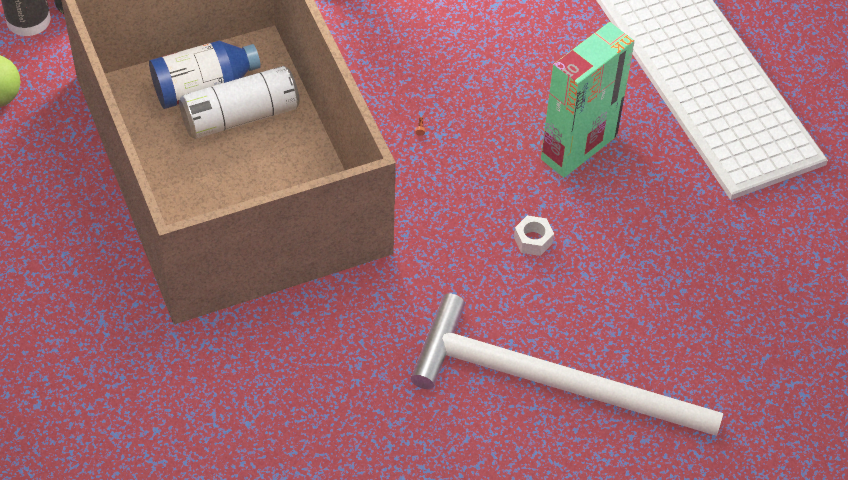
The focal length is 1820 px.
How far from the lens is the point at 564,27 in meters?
2.266

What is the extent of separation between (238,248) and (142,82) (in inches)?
14.01

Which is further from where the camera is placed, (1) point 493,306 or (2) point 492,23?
(2) point 492,23

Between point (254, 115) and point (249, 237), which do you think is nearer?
point (249, 237)

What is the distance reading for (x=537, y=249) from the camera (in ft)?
6.747

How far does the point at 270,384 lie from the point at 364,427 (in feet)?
0.375

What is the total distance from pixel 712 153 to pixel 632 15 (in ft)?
0.745

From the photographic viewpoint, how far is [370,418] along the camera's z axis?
1.939m

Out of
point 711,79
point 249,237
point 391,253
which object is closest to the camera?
point 249,237

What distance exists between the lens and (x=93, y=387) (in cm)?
195.1

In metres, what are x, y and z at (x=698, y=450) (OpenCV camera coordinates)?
(0.291, 0.223, 1.928)

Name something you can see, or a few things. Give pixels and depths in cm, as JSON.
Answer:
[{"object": "bottle", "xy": [200, 69], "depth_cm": 213.5}, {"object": "box", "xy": [586, 99], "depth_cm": 203.3}]

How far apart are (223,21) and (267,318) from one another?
41.1cm

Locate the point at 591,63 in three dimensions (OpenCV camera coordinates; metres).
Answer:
(0.184, -0.194, 2.006)

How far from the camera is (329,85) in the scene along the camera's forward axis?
206.5cm

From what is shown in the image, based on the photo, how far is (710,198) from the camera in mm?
2119

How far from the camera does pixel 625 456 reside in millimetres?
1921

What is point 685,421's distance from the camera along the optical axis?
192.7cm
